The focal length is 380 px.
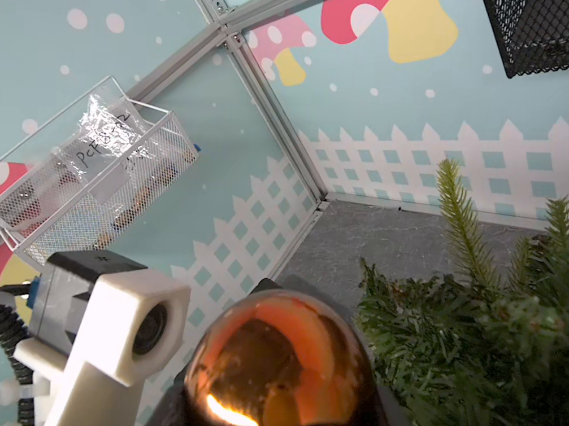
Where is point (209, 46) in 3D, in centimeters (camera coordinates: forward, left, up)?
(71.3, 14.3, 29.7)

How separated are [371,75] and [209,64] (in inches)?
12.58

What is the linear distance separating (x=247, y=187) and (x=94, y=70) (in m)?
0.36

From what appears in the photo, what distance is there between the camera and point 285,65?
2.423 feet

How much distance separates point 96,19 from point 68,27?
0.05 m

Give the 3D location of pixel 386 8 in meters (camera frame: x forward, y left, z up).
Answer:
(0.530, -0.145, 0.271)

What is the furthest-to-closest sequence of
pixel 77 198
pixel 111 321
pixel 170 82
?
pixel 170 82, pixel 77 198, pixel 111 321

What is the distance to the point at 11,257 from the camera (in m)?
0.56

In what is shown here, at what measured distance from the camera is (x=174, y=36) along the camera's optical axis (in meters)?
0.70

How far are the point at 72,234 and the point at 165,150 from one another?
6.38 inches

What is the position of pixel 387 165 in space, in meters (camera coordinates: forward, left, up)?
(0.752, -0.204, 0.091)

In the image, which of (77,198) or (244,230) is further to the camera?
(244,230)

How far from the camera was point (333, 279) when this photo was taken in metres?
0.72

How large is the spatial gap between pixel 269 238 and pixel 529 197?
52.0 centimetres

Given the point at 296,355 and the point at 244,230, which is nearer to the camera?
the point at 296,355

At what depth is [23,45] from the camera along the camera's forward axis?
550 millimetres

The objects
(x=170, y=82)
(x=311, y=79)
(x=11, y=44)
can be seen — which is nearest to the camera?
(x=11, y=44)

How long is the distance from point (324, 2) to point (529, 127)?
34.5cm

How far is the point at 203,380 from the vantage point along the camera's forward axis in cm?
8.4

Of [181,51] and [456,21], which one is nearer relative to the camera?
[456,21]

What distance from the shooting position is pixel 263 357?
0.08m

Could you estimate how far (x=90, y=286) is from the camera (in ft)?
0.45

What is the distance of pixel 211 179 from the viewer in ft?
2.53
